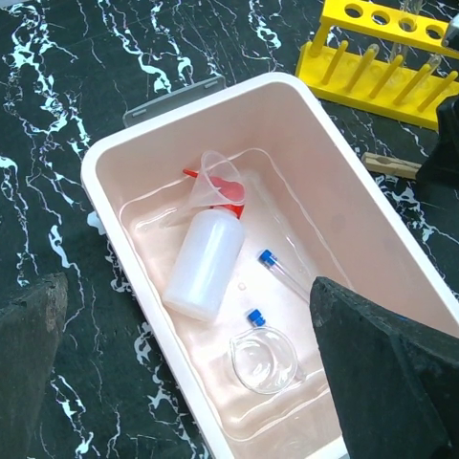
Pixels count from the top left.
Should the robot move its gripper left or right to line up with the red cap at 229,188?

right

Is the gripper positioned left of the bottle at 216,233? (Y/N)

Y

